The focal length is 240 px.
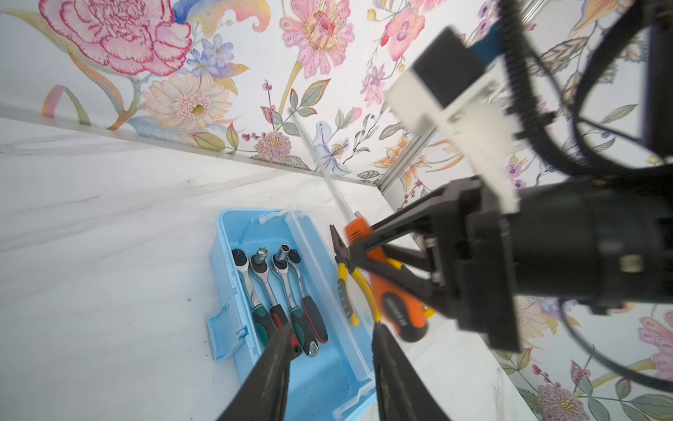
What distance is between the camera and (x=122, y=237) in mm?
299

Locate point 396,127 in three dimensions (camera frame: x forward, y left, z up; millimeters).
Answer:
(739, -197, 226)

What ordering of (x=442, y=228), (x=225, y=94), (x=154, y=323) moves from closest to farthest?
1. (x=442, y=228)
2. (x=154, y=323)
3. (x=225, y=94)

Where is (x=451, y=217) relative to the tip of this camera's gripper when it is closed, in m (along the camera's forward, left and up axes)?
(0.030, -0.063, 0.045)

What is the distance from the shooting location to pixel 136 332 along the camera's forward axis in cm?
24.8

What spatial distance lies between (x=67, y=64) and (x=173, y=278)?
13.07 inches

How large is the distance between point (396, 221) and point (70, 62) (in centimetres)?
50.0

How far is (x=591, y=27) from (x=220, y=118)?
0.848 metres

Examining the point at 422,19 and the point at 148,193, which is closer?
the point at 148,193

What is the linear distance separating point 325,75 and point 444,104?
17.90 inches

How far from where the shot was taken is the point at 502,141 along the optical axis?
0.414 ft

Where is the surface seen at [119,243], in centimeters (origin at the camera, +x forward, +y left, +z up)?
(29.2, 26.6, -4.5)

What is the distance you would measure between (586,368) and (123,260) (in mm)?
874

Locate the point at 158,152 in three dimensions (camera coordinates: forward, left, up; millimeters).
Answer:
(420, 310, 87)

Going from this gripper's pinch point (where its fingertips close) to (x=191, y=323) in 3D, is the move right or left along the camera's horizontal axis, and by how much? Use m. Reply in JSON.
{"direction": "left", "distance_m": 0.167}

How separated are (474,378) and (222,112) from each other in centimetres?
72.0

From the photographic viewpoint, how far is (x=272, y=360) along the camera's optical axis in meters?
0.073

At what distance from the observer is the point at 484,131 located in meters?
0.126

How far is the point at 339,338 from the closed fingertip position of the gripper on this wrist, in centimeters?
27.4

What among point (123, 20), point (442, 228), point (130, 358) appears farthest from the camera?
point (123, 20)

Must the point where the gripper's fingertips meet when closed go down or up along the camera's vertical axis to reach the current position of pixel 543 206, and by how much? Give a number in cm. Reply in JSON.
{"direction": "up", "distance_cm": 5.0}

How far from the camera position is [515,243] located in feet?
0.387

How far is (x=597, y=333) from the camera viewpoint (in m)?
0.502

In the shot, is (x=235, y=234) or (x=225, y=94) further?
(x=225, y=94)

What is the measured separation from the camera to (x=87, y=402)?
7.93 inches

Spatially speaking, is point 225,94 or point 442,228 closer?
point 442,228

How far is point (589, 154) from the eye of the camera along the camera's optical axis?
0.381 feet
